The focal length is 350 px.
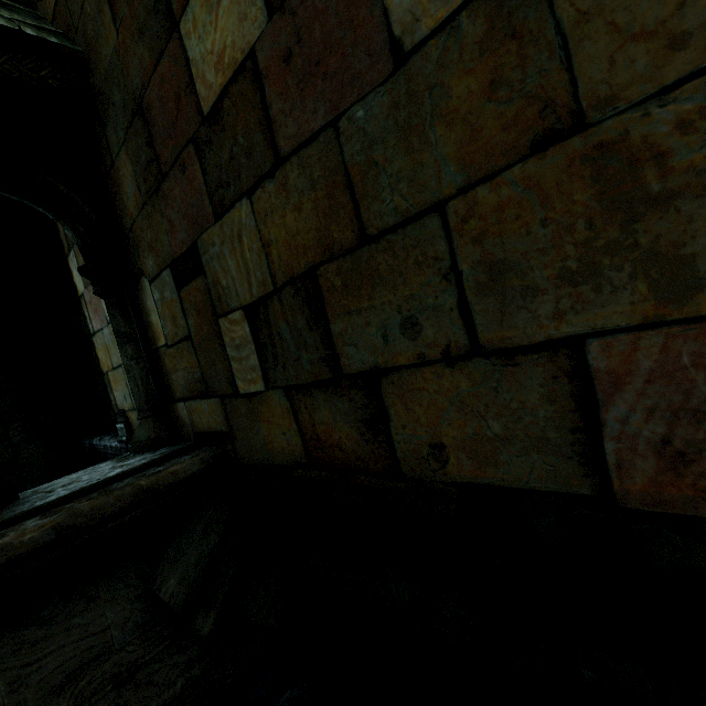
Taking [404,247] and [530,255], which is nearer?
[530,255]

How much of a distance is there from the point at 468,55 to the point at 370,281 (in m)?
0.56

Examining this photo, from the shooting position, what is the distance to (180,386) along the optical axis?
2.20 m

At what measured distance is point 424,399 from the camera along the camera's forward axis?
103cm

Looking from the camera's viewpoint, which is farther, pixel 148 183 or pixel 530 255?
pixel 148 183

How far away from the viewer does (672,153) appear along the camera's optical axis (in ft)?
1.95

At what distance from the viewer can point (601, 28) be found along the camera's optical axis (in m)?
0.62

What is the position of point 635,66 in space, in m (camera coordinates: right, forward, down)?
(0.48, 0.60, -0.49)

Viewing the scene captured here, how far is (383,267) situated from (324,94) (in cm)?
53

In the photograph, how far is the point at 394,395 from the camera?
1.10 meters

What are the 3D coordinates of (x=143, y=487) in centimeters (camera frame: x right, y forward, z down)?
(-101, 171, 65)

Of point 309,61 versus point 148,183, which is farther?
point 148,183

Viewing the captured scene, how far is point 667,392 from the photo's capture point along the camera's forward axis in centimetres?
66

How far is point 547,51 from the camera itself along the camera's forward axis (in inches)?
26.5

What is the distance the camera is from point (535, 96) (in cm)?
70

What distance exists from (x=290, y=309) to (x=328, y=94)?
0.68m

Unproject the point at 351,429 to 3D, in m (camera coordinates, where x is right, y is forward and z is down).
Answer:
(-0.01, 1.26, 0.27)

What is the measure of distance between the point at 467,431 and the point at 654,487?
39 centimetres

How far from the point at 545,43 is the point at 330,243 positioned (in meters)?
0.68

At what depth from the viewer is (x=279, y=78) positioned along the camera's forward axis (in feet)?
3.70

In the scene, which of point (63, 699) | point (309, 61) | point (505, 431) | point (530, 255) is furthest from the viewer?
point (63, 699)

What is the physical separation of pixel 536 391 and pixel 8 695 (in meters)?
2.27

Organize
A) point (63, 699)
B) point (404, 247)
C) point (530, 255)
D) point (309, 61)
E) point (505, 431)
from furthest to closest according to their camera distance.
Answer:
point (63, 699)
point (309, 61)
point (404, 247)
point (505, 431)
point (530, 255)
